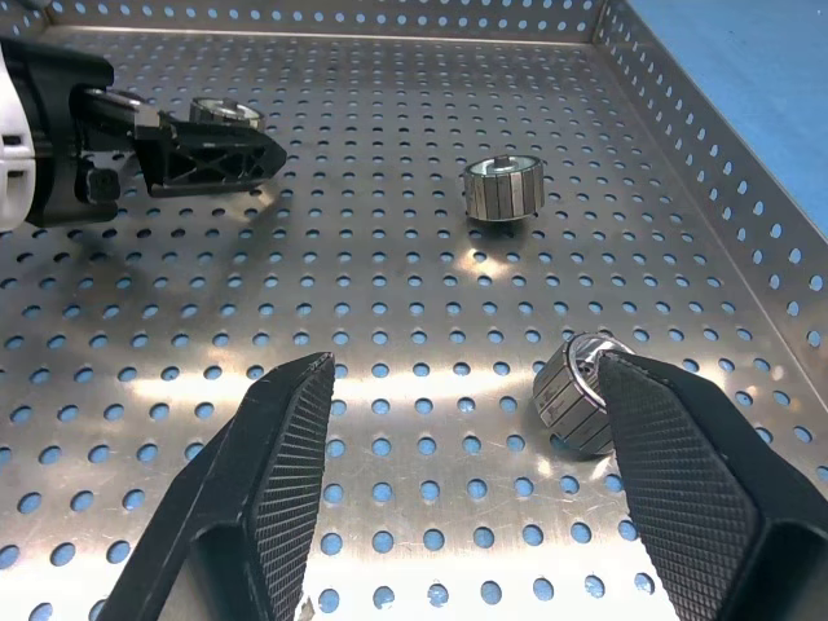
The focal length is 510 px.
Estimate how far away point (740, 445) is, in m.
0.067
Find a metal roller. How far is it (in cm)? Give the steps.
Position in the image: (505, 184)
Edge pixels: (465, 189), (543, 186)
Size in the image = sqrt((543 - 465)**2 + (189 - 186)**2) = 78 px
True size ~ 3.6 cm
Depth = focal length * true size / size in the image = 510 * 3.6 / 78 = 23.5 cm
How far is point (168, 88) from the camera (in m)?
0.328
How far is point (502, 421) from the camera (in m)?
0.186
